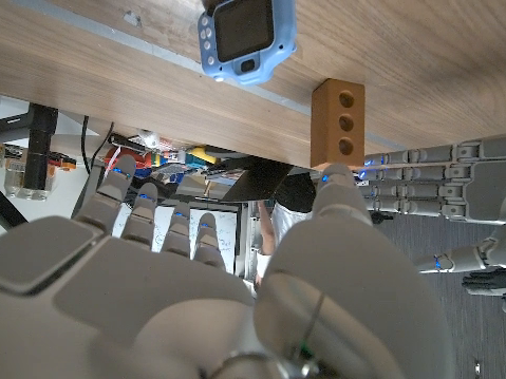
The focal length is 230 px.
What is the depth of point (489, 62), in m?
0.249
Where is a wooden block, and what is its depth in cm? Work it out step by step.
Location: (338, 119)
Endpoints: (311, 123), (364, 123)
Size in pixels = 364 - 311 = 53 px
Physical size ≈ 6.5 cm
Distance from the camera = focal length · physical size / size in pixels = 230 · 6.5 / 53 = 28.2 cm
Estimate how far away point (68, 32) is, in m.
0.245
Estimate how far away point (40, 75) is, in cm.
32.9
